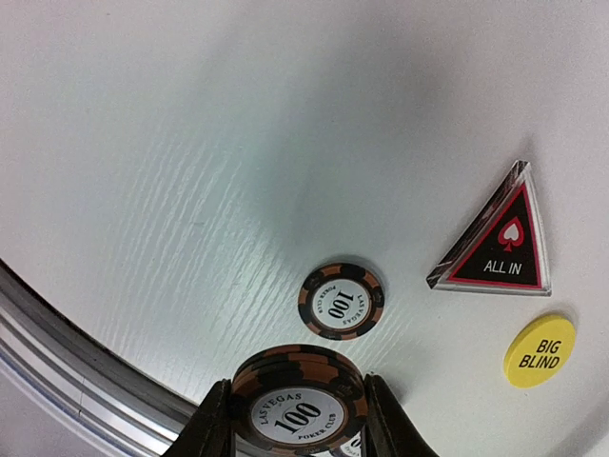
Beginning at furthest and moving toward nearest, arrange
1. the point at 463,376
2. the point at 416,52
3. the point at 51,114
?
1. the point at 463,376
2. the point at 51,114
3. the point at 416,52

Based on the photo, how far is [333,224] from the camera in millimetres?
138

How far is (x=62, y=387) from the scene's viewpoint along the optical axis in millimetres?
178

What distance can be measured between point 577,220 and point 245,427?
0.575 ft

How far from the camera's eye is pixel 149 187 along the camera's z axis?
0.141 m

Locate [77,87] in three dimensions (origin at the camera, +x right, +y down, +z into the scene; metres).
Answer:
(-0.112, -0.072, 0.130)

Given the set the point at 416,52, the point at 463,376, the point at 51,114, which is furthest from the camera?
the point at 463,376

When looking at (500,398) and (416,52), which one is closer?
(416,52)

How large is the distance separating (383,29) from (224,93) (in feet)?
0.234

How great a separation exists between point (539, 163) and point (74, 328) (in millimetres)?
280

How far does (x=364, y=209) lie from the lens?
135mm

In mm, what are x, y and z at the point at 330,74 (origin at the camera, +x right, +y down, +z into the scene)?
(13, -62, 121)

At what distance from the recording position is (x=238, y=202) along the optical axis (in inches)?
5.49

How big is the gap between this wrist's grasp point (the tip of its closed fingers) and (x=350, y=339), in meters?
0.064

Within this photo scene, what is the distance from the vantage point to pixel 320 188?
13.5cm

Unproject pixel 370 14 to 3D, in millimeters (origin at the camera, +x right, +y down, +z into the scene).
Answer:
(30, -88, 112)

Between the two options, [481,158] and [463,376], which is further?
[463,376]

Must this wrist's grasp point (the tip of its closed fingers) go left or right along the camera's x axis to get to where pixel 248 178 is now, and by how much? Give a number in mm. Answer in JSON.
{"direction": "left", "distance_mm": 20}

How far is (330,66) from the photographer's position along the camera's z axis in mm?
120

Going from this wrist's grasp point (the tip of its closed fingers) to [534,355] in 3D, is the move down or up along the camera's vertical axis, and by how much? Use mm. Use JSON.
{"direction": "down", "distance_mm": 20}

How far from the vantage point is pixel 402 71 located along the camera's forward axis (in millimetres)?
118

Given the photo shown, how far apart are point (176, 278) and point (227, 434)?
0.094 m

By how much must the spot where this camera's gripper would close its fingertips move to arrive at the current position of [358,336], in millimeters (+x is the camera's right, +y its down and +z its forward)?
(30, 0, 57)

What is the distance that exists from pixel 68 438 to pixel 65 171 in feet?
0.769

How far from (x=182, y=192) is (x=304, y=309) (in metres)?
0.077

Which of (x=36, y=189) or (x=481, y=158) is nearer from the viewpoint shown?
(x=481, y=158)

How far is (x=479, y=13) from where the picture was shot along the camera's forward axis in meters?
0.106
